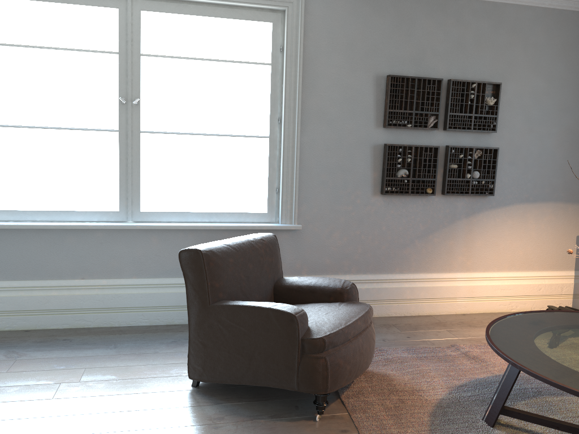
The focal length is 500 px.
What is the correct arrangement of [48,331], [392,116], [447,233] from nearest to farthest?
1. [48,331]
2. [392,116]
3. [447,233]

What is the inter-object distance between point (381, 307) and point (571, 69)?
2673 millimetres

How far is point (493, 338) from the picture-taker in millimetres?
2306

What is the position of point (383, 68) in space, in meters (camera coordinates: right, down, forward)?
(0.76, -1.17, 4.03)

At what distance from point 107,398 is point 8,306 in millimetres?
1453

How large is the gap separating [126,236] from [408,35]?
2.72 metres

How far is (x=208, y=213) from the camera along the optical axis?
3895 mm

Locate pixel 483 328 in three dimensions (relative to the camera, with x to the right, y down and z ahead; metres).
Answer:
(1.54, 0.91, 3.99)

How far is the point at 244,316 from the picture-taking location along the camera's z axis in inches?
100

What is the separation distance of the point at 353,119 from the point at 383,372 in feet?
6.50

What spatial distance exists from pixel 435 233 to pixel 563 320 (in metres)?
1.72

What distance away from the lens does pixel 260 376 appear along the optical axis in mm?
2528

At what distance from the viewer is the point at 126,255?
12.3ft

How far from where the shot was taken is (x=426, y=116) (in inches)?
162

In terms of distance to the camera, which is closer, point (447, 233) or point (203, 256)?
point (203, 256)

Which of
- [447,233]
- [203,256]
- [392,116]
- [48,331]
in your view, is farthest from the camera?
[447,233]

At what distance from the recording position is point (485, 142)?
169 inches

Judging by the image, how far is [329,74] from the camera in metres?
3.94

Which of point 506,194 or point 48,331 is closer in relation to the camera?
point 48,331

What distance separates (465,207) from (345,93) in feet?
4.73

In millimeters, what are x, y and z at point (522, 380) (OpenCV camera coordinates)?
(1368, 978, 2947)

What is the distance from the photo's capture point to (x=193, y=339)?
273 cm

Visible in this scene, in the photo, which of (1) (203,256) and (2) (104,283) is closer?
(1) (203,256)
